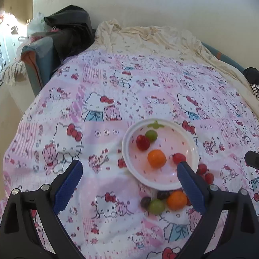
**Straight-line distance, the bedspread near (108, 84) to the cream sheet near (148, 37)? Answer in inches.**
41.7

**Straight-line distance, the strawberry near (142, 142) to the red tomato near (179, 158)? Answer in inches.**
3.9

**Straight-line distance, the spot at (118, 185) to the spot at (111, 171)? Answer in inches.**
1.4

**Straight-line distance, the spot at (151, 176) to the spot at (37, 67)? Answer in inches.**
19.7

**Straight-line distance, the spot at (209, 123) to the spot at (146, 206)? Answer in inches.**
13.4

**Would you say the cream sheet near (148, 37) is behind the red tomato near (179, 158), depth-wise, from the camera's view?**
Yes

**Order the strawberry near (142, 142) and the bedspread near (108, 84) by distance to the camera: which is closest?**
strawberry

